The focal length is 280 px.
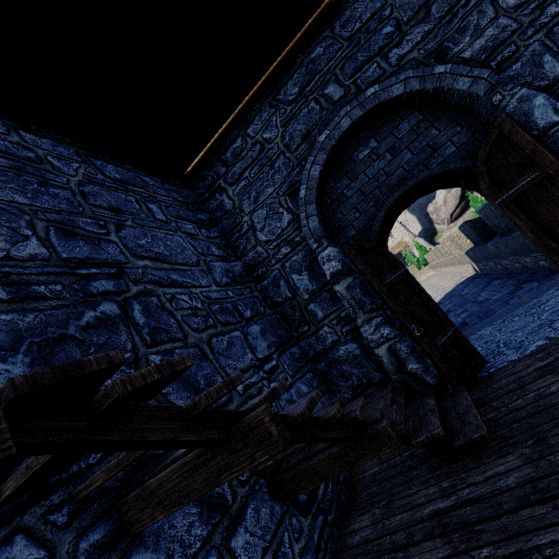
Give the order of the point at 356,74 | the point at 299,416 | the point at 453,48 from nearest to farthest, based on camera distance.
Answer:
the point at 299,416 < the point at 453,48 < the point at 356,74

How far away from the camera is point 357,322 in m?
4.35

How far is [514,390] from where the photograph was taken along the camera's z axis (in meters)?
3.18

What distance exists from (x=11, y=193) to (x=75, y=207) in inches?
21.6

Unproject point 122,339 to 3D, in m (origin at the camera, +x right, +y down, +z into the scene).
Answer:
(-1.40, 0.54, 2.50)

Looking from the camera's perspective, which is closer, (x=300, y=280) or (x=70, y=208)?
(x=70, y=208)

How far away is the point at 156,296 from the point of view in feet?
10.4

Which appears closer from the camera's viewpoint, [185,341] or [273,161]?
[185,341]

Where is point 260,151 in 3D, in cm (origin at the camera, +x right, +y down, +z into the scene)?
(-35, -239, 522)

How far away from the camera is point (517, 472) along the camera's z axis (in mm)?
2215

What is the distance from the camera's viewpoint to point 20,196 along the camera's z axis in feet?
8.74

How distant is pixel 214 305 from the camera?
3900mm

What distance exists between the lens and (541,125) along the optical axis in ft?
11.2

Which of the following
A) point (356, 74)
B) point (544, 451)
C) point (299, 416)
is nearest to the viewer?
point (299, 416)

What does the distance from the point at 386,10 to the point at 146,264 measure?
205 inches

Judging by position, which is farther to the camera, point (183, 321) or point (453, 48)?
point (453, 48)

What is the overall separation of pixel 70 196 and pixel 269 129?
3452 millimetres

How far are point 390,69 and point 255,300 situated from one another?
4.22 metres

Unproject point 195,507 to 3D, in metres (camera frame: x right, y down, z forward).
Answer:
(-0.62, 1.68, 2.07)

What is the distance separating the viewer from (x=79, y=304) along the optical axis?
2.41m

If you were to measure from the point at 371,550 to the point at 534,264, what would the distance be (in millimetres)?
7171

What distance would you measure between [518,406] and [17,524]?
4073 mm

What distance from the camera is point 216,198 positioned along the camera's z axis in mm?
5637
